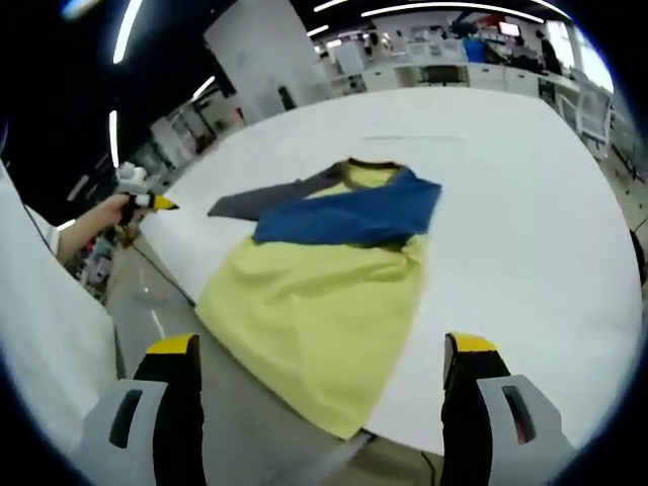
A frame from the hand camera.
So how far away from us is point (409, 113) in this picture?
Around 56.7 centimetres.
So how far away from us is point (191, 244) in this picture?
Around 55.1 centimetres.
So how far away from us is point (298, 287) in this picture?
Around 29.5 centimetres.
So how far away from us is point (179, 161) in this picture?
Around 446.0 centimetres.
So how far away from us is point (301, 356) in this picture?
Around 22.7 centimetres.
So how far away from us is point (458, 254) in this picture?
Around 23.8 centimetres.
